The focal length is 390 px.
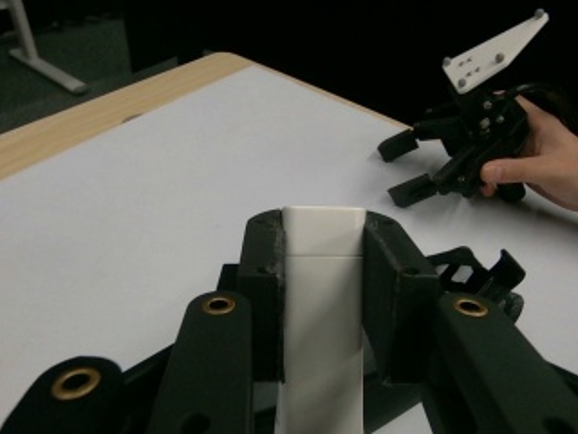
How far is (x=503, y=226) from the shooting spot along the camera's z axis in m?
0.39

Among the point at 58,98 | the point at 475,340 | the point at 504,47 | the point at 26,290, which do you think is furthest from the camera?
the point at 58,98

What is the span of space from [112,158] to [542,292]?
0.41m

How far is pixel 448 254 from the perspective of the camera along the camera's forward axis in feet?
0.86

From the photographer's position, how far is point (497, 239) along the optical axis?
36.9 cm

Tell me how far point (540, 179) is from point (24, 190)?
445mm

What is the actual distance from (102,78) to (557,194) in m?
1.92

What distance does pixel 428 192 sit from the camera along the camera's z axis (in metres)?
0.36

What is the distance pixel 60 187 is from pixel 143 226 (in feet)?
0.30

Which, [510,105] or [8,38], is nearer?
[510,105]

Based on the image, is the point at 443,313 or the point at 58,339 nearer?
the point at 443,313

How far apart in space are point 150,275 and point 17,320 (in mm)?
86

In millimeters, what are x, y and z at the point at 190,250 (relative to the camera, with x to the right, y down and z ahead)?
(-78, 26, 308)

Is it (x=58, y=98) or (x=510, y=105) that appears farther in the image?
(x=58, y=98)

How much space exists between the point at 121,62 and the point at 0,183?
6.137ft

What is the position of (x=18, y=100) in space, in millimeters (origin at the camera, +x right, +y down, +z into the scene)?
(-1123, -485, 1595)

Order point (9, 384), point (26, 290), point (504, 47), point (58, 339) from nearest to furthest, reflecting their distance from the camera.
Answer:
point (9, 384) < point (58, 339) < point (26, 290) < point (504, 47)

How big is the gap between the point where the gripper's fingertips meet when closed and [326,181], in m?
0.29

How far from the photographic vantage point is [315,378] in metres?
0.09

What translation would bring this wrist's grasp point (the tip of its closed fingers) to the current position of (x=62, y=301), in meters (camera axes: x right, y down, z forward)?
(-0.162, 0.050, 0.148)

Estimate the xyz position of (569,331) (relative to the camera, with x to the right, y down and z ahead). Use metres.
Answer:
(0.217, 0.089, 0.303)

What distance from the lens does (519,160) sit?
0.34 meters

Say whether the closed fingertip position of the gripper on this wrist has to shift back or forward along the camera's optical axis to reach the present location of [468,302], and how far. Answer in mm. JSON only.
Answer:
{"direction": "back", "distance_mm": 39}

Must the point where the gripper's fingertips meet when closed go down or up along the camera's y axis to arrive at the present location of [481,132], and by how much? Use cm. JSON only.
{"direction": "up", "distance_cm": 8.0}

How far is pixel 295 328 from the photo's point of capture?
9.1cm

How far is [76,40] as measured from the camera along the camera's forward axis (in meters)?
2.06

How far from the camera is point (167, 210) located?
337 millimetres
